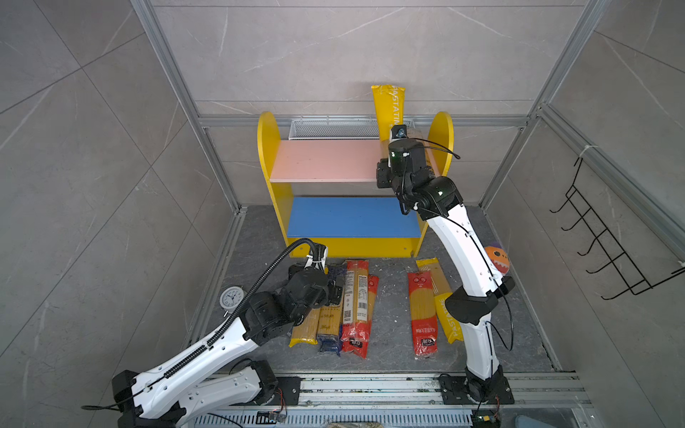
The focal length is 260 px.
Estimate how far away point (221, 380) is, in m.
0.57
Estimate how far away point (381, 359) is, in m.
0.81
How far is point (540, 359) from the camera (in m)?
0.81
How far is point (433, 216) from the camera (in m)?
0.50
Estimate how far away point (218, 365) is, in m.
0.44
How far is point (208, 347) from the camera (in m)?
0.43
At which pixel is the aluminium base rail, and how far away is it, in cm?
(419, 401), 74.6 cm
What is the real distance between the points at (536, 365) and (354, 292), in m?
0.60
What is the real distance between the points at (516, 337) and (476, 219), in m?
0.53
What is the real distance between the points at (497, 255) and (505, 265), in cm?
4.3
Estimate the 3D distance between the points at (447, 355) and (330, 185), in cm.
79.0
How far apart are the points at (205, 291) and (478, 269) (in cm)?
96.9
